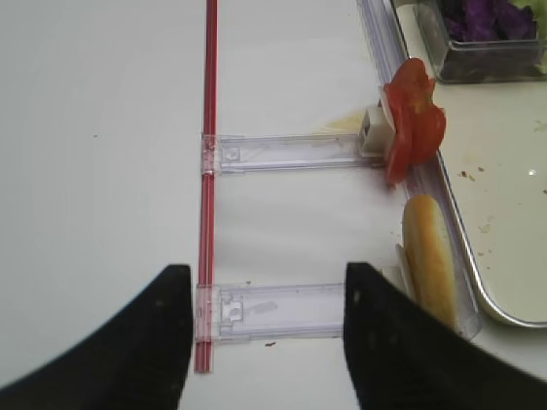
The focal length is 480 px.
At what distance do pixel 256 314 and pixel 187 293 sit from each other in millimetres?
232

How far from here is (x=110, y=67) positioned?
0.460 meters

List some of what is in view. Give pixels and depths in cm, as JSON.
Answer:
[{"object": "tray stand tomato slices", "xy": [413, 122], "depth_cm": 36.3}]

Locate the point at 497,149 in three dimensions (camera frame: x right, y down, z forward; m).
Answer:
(0.190, -0.048, 0.408)

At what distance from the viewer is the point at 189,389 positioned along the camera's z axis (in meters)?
0.310

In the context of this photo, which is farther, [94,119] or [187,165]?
[94,119]

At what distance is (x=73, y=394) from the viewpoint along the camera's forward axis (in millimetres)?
64

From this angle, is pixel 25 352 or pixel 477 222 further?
pixel 477 222

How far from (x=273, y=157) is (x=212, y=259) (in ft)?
0.344

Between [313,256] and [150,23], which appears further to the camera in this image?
[150,23]

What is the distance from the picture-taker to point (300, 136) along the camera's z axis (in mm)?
416

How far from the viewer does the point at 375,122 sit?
1.205ft

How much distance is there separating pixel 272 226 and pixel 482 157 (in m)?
0.188

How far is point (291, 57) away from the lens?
1.534ft

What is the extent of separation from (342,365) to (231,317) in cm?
8.0

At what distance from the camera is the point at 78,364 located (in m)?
0.073

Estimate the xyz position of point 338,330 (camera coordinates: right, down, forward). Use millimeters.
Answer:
(44, 86, 329)

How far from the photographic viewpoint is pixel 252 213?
0.376 metres
